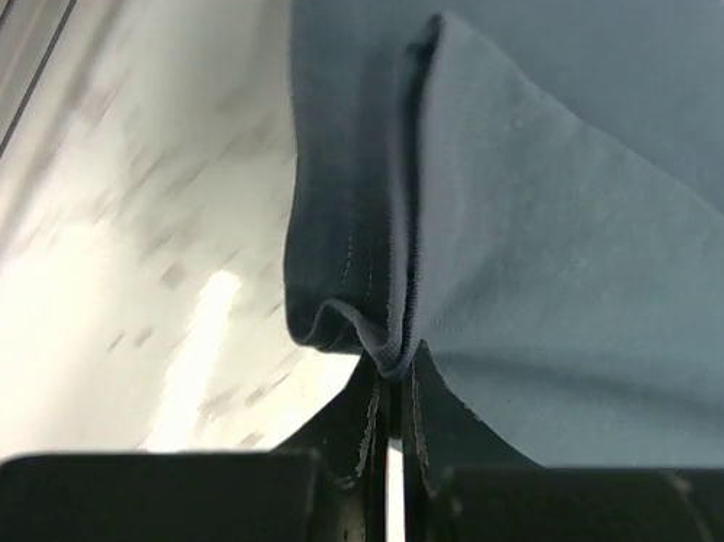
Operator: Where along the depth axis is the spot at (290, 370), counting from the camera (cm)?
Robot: 33.9 cm
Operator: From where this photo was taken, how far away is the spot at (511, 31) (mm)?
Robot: 272 mm
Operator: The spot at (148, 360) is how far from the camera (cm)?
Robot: 30.0 cm
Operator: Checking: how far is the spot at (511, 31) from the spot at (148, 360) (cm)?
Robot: 24.6 cm
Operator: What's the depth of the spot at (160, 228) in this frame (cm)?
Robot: 29.4 cm
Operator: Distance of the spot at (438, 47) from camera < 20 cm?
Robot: Nope
